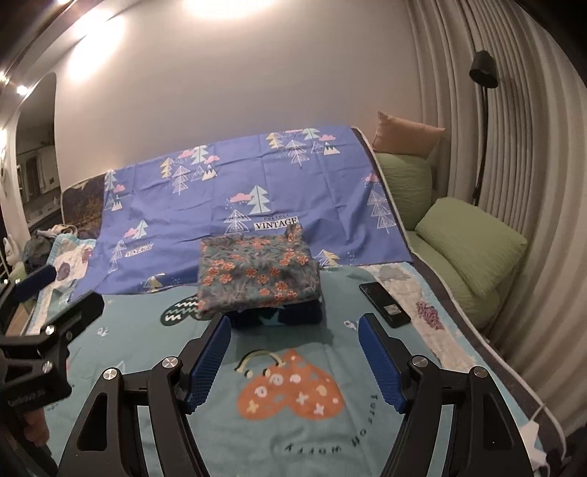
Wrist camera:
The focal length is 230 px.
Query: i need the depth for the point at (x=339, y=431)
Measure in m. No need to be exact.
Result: 0.24
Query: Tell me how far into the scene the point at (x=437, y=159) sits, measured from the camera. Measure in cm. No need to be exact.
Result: 103
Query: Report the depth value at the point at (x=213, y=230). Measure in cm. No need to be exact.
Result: 79
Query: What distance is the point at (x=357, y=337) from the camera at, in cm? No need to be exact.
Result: 41
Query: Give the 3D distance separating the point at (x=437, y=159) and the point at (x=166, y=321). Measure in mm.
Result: 1452
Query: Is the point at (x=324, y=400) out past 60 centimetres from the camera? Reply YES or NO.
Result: NO
